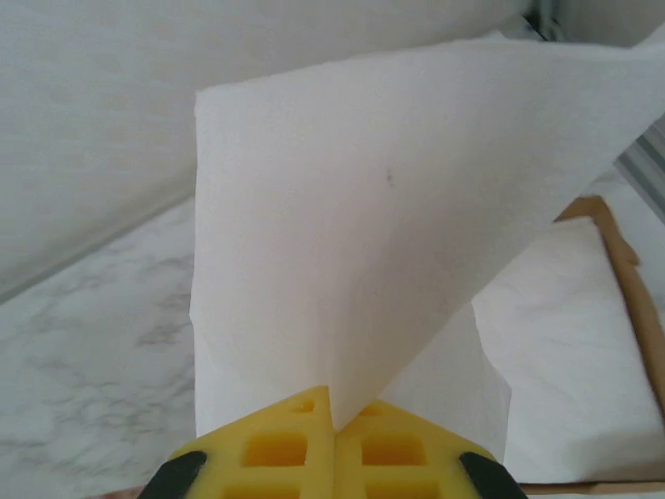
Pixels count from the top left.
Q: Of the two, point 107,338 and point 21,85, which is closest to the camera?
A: point 21,85
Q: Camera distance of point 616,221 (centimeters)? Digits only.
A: 33.8
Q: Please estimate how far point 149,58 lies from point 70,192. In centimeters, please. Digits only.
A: 22.6
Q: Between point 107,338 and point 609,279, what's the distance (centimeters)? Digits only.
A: 56.0
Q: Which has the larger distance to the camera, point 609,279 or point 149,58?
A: point 149,58
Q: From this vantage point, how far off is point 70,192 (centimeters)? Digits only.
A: 52.1
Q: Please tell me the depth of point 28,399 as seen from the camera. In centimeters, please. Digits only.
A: 53.9
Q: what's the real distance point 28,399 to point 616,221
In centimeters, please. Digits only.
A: 70.8
